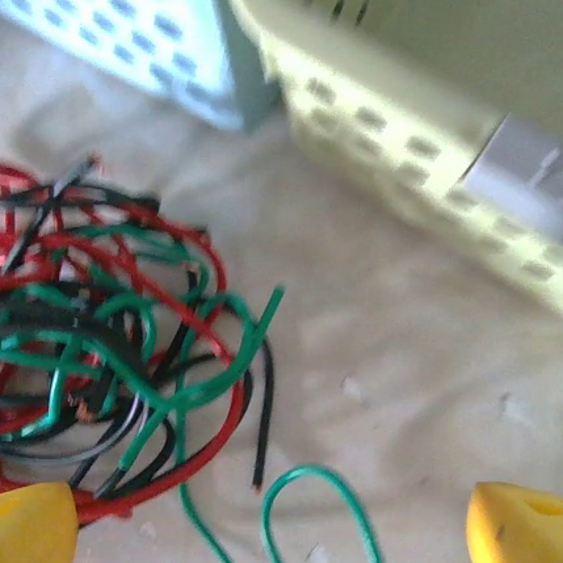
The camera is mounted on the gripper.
Left or right: which way does the yellow basket near (559, 59) travel to reach the light blue basket near (180, 46) in this shot? Answer: left
Would going 10 centimetres forward leave the gripper's fingertips short of the light blue basket near (180, 46)? (Y/N) Answer: N
If the camera-carrying gripper advances 9 centimetres, do the fingertips stop short of the point even with the yellow basket near (559, 59)? (Y/N) Answer: Y
